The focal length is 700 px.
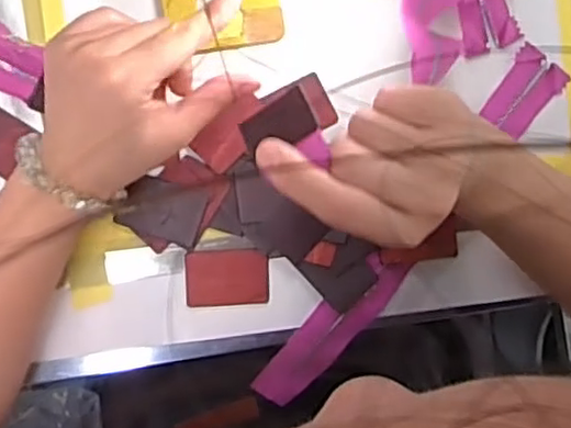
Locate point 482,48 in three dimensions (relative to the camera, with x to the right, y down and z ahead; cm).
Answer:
(13.0, -10.9, 45.3)

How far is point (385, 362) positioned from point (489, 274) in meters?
0.178

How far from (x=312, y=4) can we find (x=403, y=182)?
0.619 ft

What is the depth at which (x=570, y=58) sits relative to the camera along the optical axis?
46.3 cm

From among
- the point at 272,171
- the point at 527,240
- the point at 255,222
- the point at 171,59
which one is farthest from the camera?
the point at 255,222

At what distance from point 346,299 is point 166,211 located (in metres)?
0.127

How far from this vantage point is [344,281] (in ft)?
1.463

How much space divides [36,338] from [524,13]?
0.370m

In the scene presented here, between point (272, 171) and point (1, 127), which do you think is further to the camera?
point (1, 127)

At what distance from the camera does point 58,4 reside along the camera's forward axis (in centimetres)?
42.9

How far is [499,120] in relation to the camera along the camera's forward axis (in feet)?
1.499

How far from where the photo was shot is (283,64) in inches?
17.40

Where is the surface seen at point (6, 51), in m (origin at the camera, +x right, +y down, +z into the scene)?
(-0.160, -0.093, 0.409)

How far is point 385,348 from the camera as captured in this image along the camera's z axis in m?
0.600

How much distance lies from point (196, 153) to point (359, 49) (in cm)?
12.4

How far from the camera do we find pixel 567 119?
46.1cm

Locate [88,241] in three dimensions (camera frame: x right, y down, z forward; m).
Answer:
(-0.121, 0.017, 0.437)

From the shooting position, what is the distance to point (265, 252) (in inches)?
17.60

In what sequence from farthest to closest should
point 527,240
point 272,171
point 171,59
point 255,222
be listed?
point 255,222, point 527,240, point 171,59, point 272,171

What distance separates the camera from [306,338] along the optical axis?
0.455 meters

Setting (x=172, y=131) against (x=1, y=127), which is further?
(x=1, y=127)

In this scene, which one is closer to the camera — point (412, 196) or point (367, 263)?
point (412, 196)

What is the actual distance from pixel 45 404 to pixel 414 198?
431mm
